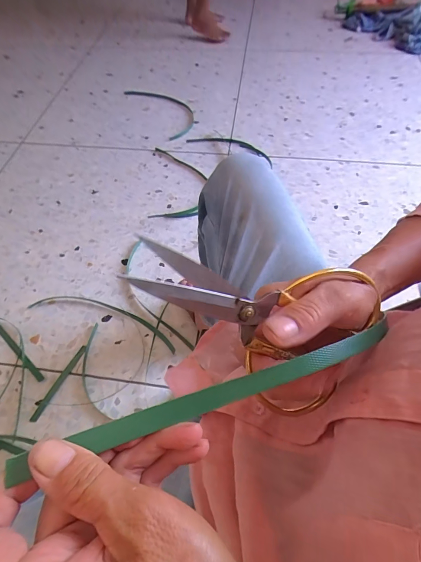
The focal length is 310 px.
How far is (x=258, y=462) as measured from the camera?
24.0cm

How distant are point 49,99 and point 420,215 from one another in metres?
1.852

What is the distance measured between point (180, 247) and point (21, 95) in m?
1.377

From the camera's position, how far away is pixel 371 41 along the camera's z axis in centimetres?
166.3

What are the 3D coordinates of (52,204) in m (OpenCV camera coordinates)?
(-0.575, -0.277, 1.121)

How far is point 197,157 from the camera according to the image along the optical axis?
122.8 centimetres

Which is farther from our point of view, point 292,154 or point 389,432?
point 292,154

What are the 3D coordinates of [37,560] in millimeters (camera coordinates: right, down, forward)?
(-66, 106, 117)

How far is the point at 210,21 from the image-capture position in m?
2.026

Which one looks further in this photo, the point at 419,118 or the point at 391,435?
the point at 419,118

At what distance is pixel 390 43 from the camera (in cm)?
161.0

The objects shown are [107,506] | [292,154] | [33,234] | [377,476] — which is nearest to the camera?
[107,506]

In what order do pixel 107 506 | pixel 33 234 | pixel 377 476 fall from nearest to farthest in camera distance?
pixel 107 506 → pixel 377 476 → pixel 33 234

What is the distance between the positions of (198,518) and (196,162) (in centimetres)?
121.5

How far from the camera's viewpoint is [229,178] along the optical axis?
464 millimetres

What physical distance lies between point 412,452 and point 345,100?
5.292ft

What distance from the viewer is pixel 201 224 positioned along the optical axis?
0.530 meters

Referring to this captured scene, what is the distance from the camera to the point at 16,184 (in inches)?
47.66

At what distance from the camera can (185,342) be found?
2.628ft

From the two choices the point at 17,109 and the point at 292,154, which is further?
the point at 17,109

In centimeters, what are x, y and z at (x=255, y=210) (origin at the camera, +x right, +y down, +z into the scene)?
(6.3, -9.8, 43.1)

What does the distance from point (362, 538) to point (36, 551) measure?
13.7 cm

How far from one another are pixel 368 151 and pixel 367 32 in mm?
1053
